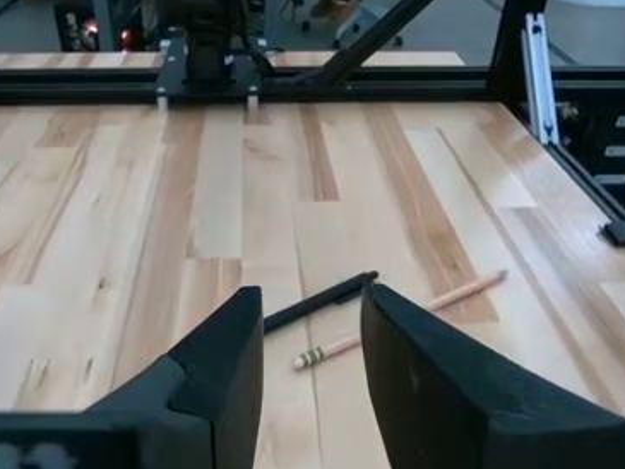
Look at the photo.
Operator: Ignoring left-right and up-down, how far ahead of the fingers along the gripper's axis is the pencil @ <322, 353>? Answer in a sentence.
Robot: In the gripper's forward direction, the gap from the tips to the pencil @ <322, 353> measures 0.206 metres.
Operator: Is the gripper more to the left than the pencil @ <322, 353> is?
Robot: yes
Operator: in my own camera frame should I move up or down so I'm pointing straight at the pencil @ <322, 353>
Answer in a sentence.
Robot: In my own camera frame, to point at the pencil @ <322, 353> I have to go down.
